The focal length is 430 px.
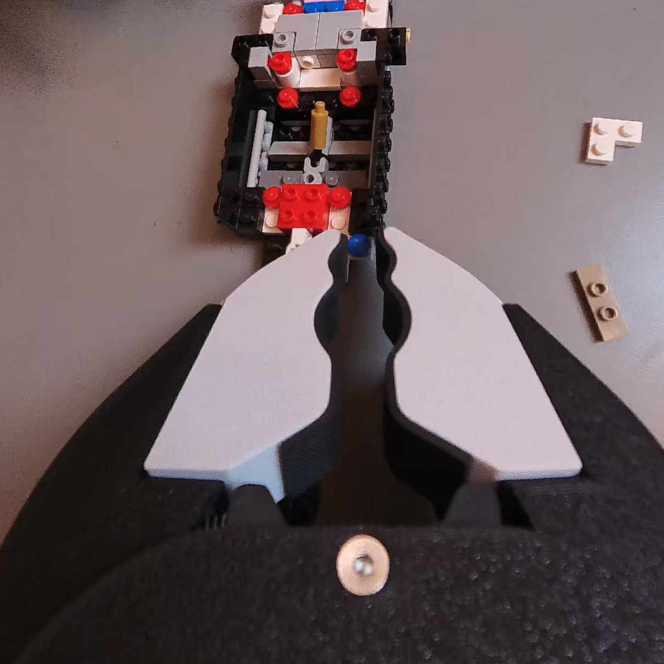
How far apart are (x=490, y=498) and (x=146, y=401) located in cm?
5.7

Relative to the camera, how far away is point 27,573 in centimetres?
6.1

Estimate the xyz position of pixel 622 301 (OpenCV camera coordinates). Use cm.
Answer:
(9.4, -1.1, 13.4)

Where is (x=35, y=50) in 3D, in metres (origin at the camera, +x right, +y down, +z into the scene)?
(-0.144, -0.138, 0.201)

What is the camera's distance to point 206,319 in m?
0.094

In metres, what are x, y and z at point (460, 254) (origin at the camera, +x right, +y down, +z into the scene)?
(0.046, -0.028, 0.147)

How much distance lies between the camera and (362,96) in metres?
0.145

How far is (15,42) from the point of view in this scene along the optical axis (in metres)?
0.204

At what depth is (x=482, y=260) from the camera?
14.5 cm

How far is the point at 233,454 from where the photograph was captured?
71 mm

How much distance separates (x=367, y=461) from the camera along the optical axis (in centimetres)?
15.0

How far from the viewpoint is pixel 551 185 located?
0.141m

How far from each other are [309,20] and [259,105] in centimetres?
3.6

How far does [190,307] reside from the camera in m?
0.170
